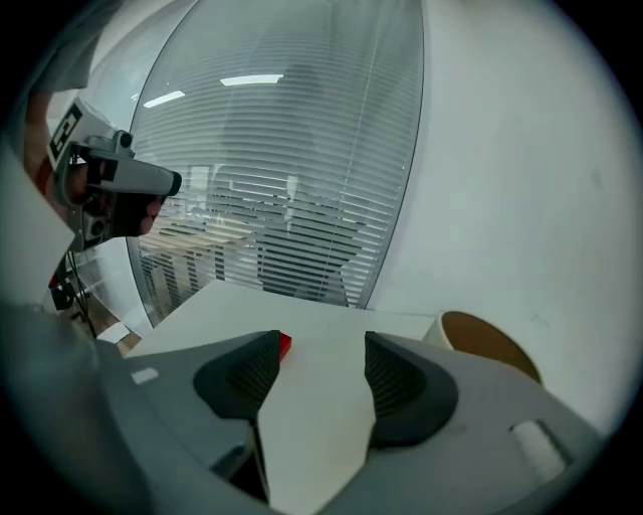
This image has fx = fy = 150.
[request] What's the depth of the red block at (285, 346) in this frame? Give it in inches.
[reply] 9.9 inches
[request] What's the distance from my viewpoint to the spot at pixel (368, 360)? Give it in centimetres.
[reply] 8.8 centimetres
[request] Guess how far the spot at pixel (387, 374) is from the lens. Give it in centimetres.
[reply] 6.4 centimetres
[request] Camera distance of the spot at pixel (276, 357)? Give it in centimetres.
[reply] 8.5 centimetres
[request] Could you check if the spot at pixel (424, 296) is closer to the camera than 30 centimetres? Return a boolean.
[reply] false
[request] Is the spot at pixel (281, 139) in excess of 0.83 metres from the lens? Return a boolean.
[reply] false
